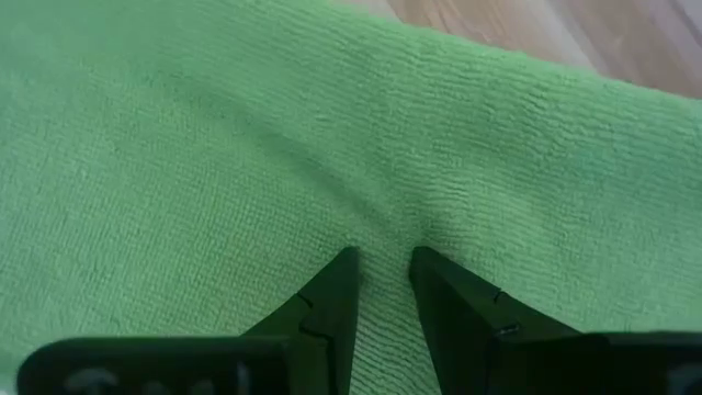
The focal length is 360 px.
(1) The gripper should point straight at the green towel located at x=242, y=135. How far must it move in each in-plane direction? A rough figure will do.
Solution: 0.05 metres to the left, 0.03 metres up
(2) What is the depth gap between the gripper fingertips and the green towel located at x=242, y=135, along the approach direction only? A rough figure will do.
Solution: roughly 0.02 metres
